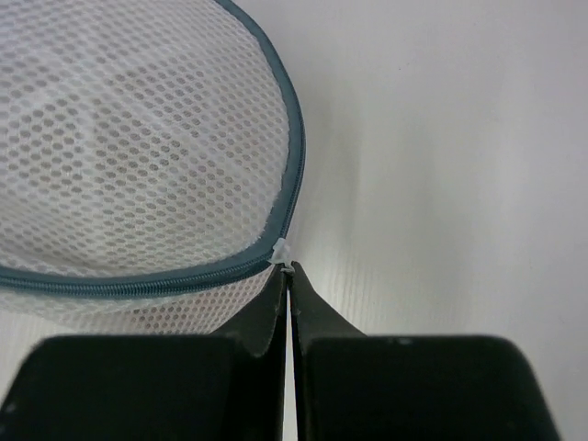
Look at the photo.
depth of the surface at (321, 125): 11 inches
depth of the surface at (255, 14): 11 inches
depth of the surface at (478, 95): 11 inches
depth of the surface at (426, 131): 11 inches
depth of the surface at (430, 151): 11 inches
